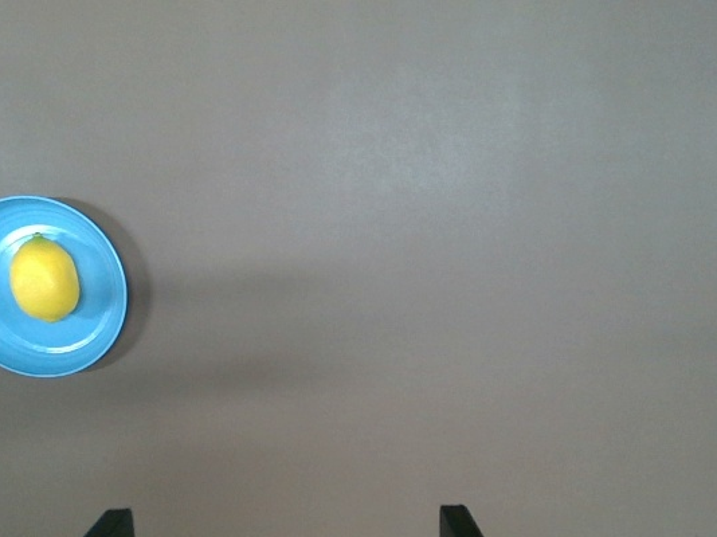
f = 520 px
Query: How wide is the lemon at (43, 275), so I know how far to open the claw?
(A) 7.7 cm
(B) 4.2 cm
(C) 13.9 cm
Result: A
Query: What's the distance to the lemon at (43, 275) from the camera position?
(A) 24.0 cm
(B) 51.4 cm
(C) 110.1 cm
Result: B
